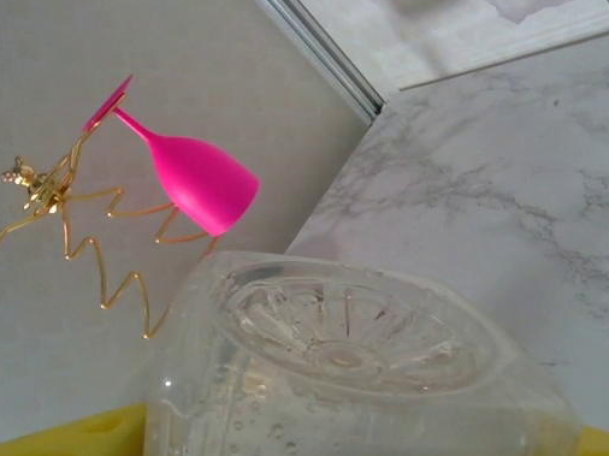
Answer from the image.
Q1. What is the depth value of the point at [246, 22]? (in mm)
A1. 753 millimetres

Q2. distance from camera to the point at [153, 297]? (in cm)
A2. 70 centimetres

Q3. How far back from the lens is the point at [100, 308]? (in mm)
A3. 666 millimetres

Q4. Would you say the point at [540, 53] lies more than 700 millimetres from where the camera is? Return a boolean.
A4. False

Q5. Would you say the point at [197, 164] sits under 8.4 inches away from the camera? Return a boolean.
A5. False

